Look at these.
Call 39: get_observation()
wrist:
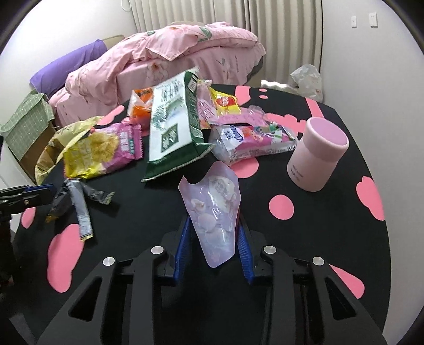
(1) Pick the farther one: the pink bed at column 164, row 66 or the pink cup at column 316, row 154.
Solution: The pink bed
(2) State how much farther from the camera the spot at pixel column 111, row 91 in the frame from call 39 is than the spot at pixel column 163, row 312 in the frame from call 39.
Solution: 449 mm
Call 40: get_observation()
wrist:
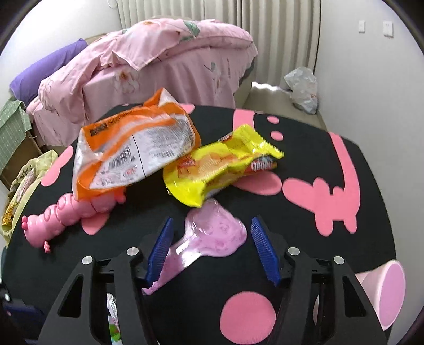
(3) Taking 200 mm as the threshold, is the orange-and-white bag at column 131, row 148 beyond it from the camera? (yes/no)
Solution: No
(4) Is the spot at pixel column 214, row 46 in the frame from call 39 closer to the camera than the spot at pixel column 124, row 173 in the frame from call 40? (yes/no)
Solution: No
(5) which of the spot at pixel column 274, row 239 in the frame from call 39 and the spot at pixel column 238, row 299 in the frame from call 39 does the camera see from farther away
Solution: The spot at pixel column 274, row 239 in the frame from call 39
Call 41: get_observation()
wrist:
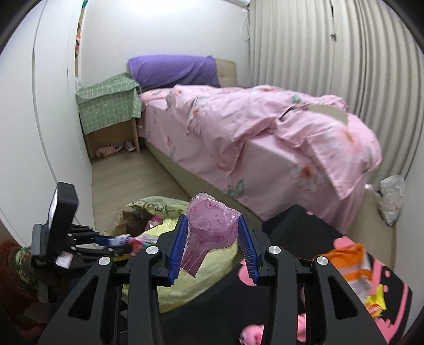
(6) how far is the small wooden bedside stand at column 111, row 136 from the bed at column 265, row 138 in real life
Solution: 1791 mm
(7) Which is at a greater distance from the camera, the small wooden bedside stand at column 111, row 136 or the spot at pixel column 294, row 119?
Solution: The small wooden bedside stand at column 111, row 136
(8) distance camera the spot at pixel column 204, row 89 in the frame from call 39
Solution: 209 mm
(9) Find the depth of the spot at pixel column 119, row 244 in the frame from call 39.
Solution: 127 mm
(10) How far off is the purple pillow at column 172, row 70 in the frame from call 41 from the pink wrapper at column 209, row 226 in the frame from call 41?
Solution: 1992 mm
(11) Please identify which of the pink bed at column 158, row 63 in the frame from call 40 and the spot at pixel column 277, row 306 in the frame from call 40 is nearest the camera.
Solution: The spot at pixel column 277, row 306 in the frame from call 40
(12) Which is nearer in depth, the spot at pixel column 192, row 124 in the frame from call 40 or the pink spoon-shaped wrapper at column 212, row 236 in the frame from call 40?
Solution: The pink spoon-shaped wrapper at column 212, row 236 in the frame from call 40
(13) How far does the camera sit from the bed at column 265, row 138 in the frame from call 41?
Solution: 505 mm
